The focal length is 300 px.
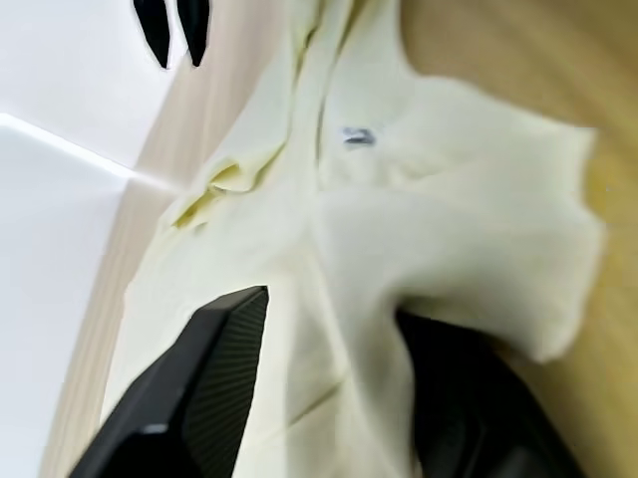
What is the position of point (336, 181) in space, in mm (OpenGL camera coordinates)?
(5, 32, -125)

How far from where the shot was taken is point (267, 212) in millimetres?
168

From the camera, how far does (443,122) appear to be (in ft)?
0.32

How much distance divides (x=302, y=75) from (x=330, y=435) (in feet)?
0.59

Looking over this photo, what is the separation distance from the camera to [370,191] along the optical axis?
10.9cm

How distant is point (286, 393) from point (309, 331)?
26mm

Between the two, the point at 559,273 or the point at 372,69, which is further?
the point at 372,69

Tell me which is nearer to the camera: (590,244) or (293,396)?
(590,244)

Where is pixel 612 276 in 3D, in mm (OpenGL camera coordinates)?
(65, -4, -68)

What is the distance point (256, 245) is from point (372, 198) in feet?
0.27

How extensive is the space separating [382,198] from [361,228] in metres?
0.01

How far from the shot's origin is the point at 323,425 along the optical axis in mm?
102

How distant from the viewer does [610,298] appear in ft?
0.22

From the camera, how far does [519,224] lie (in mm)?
76

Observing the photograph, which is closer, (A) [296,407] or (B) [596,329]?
(B) [596,329]

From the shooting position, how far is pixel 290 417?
0.369 feet

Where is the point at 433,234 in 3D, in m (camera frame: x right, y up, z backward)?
(0.031, 0.007, -0.085)

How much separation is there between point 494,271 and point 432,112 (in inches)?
2.27

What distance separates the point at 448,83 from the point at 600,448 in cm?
11.3

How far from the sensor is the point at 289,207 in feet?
0.49

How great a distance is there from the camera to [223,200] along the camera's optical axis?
22.7 cm
